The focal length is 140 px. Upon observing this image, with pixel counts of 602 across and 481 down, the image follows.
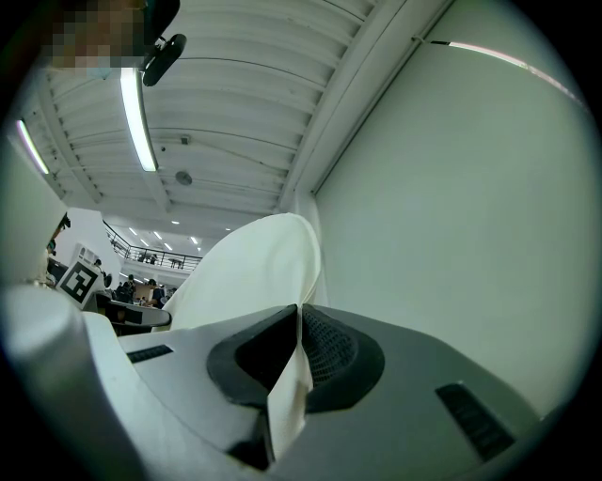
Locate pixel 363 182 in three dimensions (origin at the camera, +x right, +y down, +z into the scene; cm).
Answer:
(42.9, -38.6, 86.2)

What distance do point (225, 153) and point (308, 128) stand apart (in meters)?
0.97

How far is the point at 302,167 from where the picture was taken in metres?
1.43

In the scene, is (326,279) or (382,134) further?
(326,279)

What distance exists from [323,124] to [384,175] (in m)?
0.76

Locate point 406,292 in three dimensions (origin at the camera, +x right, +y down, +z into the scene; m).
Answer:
(0.470, 0.229, 0.513)

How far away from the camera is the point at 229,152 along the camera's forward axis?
4.498 ft

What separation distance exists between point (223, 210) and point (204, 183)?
60.9 centimetres

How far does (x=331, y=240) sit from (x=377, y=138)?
2.690 ft

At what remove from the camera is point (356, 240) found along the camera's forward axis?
2.870 feet

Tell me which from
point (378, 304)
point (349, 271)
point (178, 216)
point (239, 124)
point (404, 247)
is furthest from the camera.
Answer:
point (178, 216)

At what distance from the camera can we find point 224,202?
6.841ft

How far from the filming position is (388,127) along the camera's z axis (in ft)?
2.12

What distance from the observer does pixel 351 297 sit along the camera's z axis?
845 millimetres

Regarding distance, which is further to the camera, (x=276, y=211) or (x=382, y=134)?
(x=276, y=211)

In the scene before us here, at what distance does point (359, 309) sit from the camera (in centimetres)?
75.6

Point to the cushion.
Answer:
(249,267)

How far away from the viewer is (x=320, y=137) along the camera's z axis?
111.4 cm
